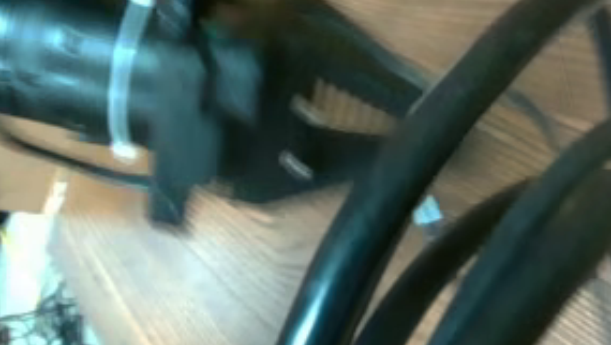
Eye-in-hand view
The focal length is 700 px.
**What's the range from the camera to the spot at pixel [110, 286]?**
32.0in.

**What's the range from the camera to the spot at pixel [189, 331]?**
26.4in.

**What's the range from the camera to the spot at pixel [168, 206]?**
8.4in.

